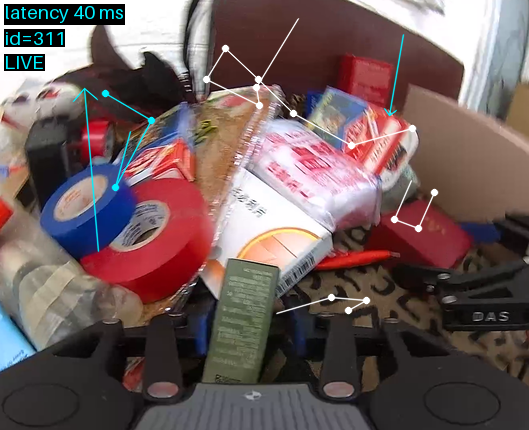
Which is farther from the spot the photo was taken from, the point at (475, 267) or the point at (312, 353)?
The point at (475, 267).

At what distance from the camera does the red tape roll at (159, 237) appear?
13.9 centimeters.

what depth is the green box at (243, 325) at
12.1 centimeters.

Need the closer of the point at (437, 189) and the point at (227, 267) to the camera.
The point at (227, 267).

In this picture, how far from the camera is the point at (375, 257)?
20.7 centimeters.

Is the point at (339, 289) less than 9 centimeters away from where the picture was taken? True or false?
False.

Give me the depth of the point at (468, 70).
86.5 centimeters.

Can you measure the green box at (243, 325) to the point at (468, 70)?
125.3 centimeters.

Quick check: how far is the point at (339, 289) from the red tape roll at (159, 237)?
12.0 centimeters.

